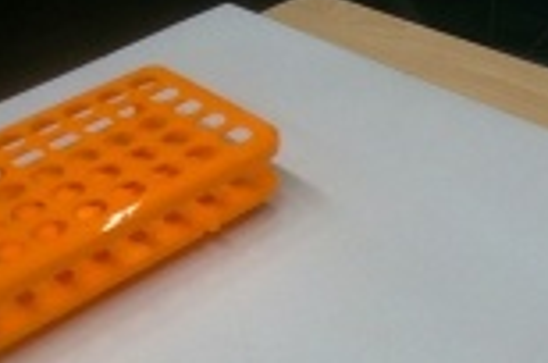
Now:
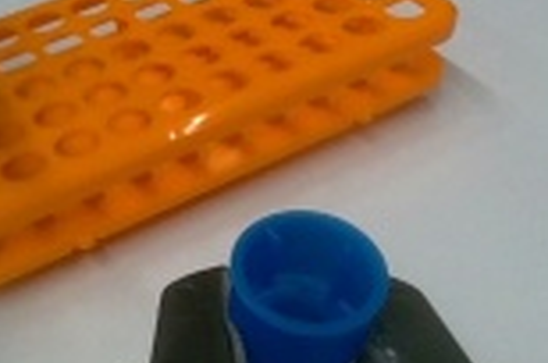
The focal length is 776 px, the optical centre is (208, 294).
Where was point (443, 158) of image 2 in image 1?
[284, 253]
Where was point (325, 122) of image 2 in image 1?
[179, 234]
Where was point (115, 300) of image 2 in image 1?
out of view
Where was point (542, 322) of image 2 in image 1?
out of view
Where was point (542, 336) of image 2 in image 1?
out of view
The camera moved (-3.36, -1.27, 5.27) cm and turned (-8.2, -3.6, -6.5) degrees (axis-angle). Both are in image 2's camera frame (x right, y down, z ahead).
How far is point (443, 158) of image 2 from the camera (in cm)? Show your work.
Match in image 1: (284, 253)
Lens distortion: small
Without the rotation = (284, 253) rotated by (8.2, 3.6, 6.5) degrees = (346, 151)
Shift in x = 346 - 443 = -97 px
Pixels from centre = 346 - 208 = 138 px
Depth = (focal length × move right - pixels from centre × move ahead) / shift = (776 × (-3.36) - 138 × 5.27) / (-97) = (-2607.36 - 727.26) / (-97) = -3334.62 / (-97) = 34.4 cm
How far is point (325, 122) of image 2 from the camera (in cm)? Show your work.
Match in image 1: (179, 234)
Lens distortion: small
Without the rotation = (179, 234) rotated by (8.2, 3.6, 6.5) degrees = (241, 120)
Shift in x = 241 - 325 = -84 px
Pixels from centre = 241 - 208 = 33 px
Depth = (focal length × move right - pixels from centre × move ahead) / shift = (776 × (-3.36) - 33 × 5.27) / (-84) = (-2607.36 - 173.91) / (-84) = -2781.27 / (-84) = 33.1 cm
